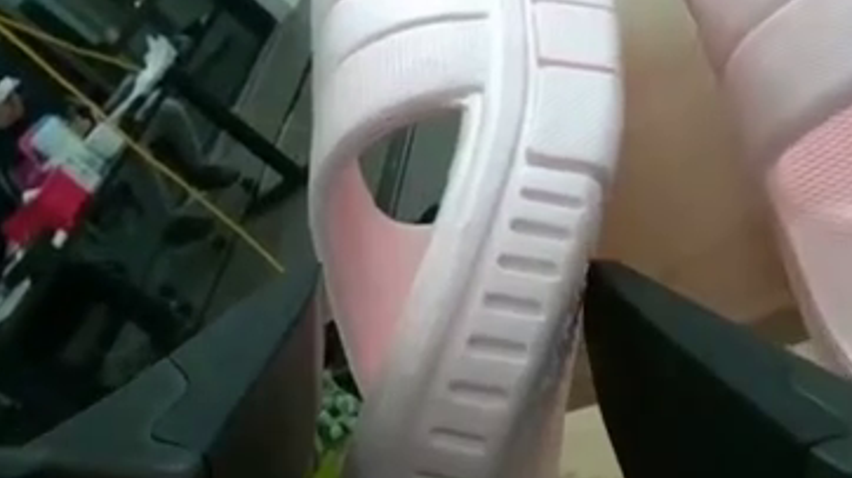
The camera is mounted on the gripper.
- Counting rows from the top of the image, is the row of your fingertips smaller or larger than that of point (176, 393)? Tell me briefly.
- The row number is smaller for the fingertips.
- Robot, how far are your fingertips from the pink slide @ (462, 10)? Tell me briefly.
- 0.041 m from the fingertips.
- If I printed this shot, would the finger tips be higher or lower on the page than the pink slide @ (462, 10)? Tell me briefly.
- In the shot, the finger tips appear lower than the pink slide @ (462, 10).
